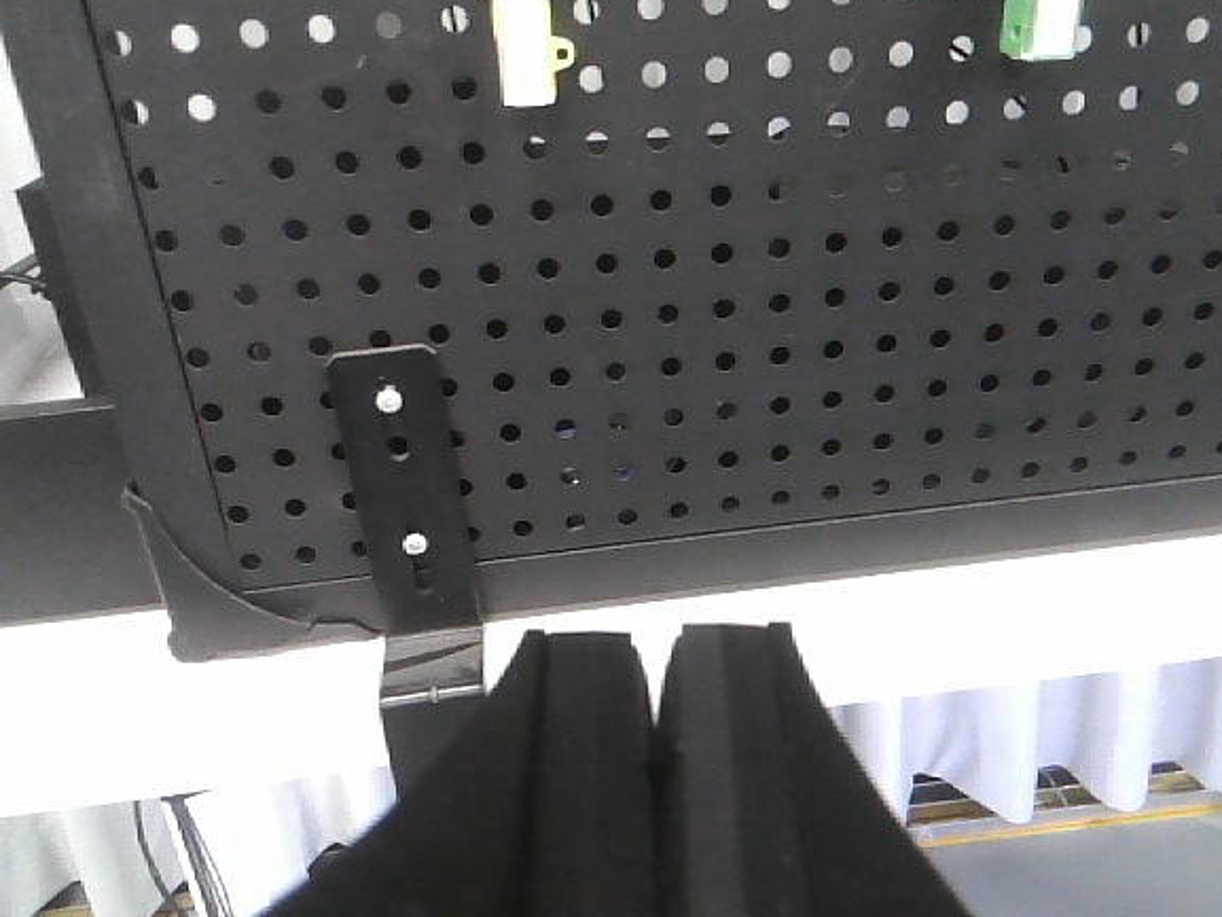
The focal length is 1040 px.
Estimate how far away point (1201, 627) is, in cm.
33.5
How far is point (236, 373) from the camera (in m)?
0.288
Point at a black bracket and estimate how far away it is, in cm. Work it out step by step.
Position in the image: (411, 488)
Endpoints: (380, 350), (441, 698)
Apparent size = √((441 - 380)² + (698 - 350)²) = 353 px
Physical size ≈ 10.1 cm
Depth = focal length · physical size / apparent size = 1040 · 10.1 / 353 = 29.8 cm
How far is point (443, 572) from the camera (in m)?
0.317
